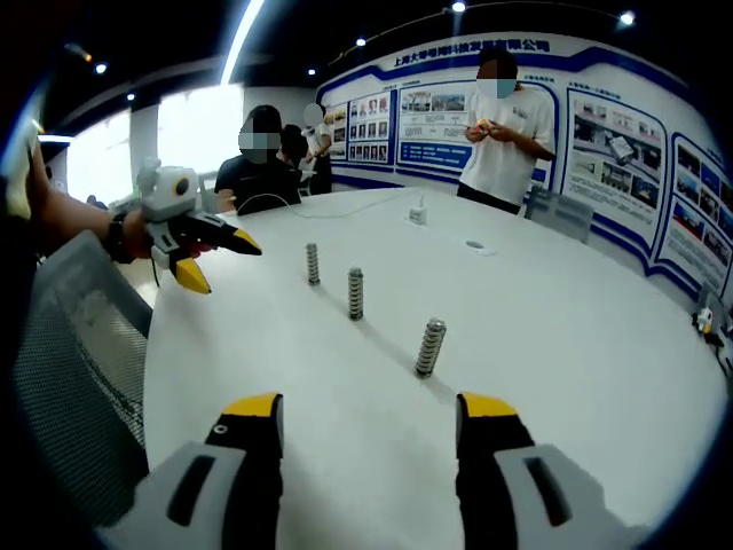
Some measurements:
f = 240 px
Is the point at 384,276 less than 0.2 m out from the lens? no
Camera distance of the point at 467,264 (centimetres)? 40 cm
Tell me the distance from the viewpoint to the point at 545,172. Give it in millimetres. 1475 mm
